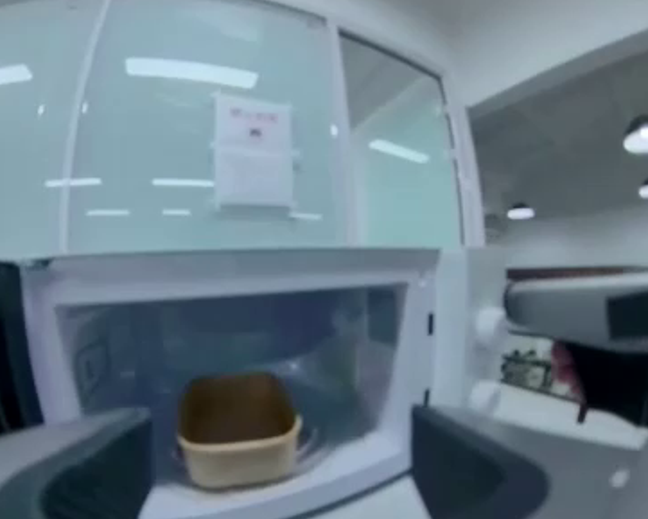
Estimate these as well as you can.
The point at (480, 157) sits 174 inches from the camera.
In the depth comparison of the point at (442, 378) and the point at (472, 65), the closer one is the point at (442, 378).
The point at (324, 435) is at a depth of 10 inches.
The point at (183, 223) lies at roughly 33 inches from the camera.
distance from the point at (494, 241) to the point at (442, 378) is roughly 257 inches
